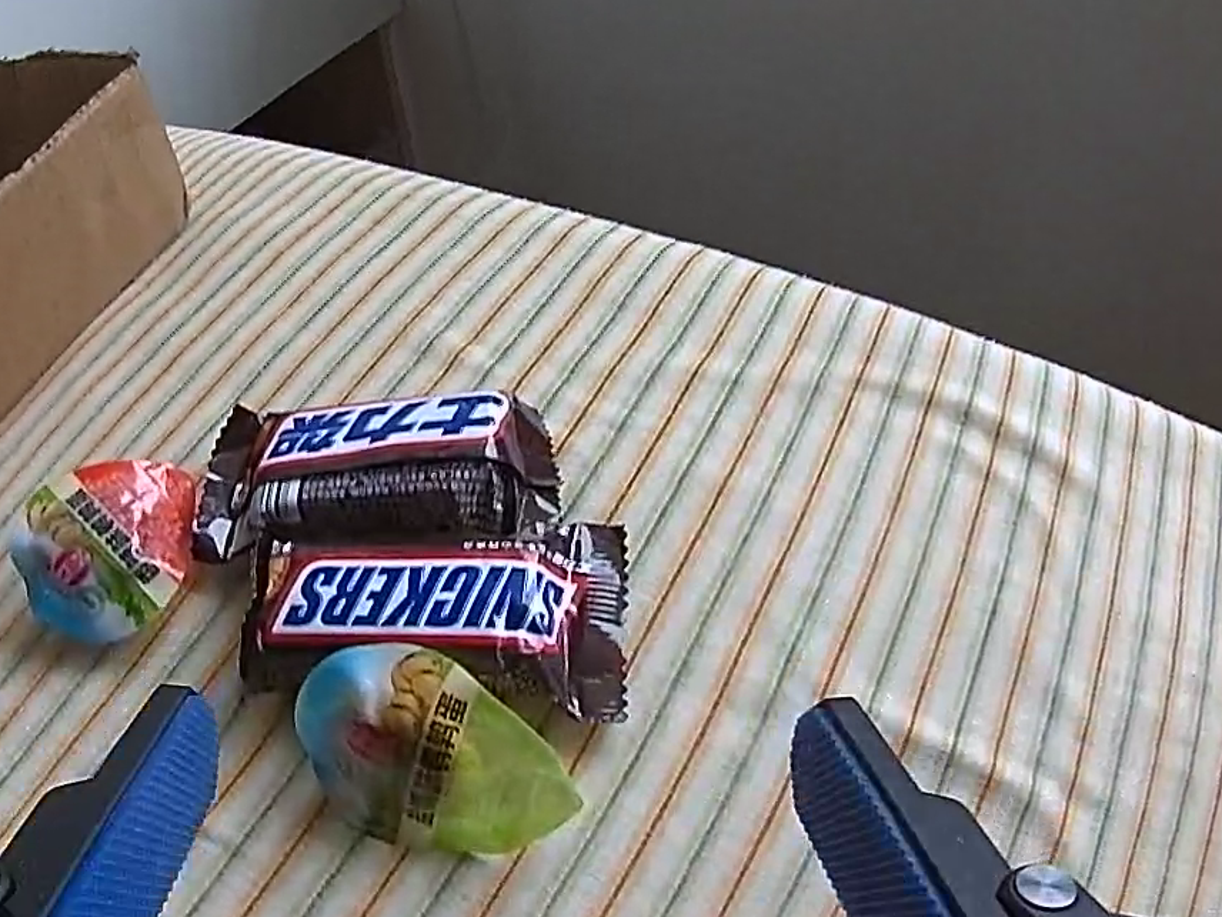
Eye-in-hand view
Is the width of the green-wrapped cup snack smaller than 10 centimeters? yes
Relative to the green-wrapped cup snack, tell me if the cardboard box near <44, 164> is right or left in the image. left
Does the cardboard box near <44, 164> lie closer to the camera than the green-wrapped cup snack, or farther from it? farther
